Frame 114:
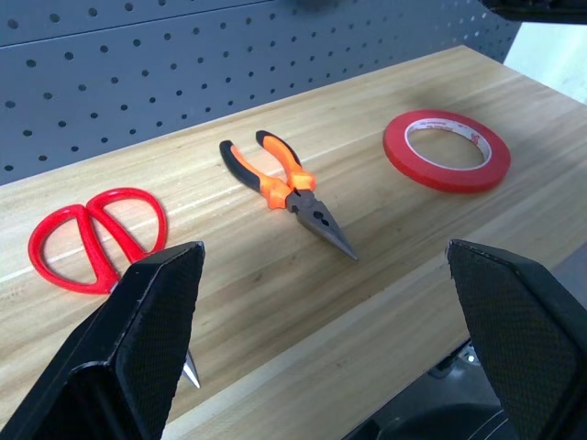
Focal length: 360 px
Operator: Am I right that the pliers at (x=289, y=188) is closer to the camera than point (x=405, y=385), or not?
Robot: no
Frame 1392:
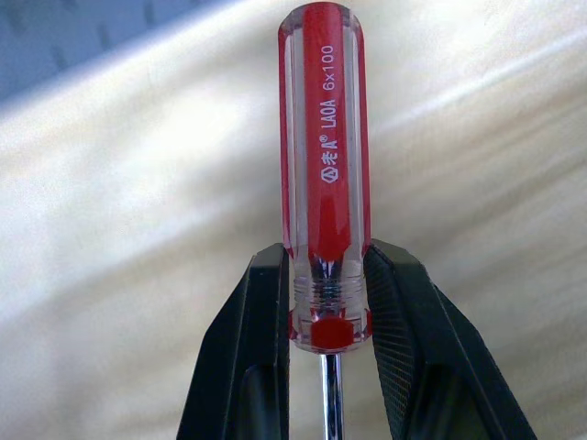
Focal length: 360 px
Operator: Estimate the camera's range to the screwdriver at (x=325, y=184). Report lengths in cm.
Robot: 9.5 cm
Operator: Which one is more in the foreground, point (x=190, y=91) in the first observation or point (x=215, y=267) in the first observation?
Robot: point (x=215, y=267) in the first observation
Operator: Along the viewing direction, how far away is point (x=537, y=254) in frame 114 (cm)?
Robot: 26.9 cm
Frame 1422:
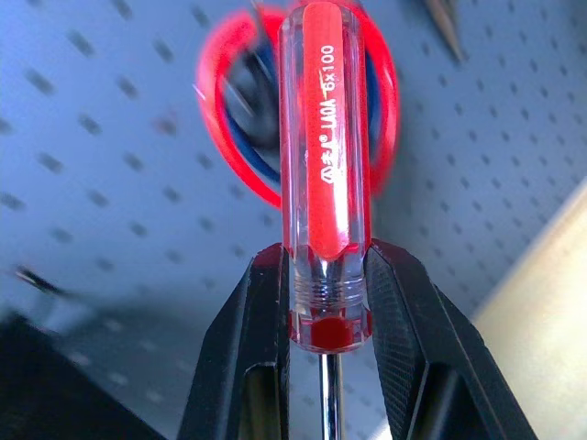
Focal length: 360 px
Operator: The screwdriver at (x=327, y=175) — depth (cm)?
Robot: 9.9 cm
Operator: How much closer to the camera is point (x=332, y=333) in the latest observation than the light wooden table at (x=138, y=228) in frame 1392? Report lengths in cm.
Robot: 6.9 cm
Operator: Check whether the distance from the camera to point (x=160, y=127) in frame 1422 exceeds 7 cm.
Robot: yes
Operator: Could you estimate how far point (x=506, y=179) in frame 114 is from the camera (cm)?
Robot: 32.6 cm
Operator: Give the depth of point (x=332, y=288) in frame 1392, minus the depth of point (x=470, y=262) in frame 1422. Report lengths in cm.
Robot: -19.3 cm
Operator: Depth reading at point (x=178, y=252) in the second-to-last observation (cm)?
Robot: 16.4 cm
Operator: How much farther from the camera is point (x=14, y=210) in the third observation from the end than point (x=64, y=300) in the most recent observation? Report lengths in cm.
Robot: 8.8 cm
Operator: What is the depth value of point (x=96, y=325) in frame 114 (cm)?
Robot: 6.4 cm
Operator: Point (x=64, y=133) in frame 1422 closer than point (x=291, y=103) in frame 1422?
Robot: no
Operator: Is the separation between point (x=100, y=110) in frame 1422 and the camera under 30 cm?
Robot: yes
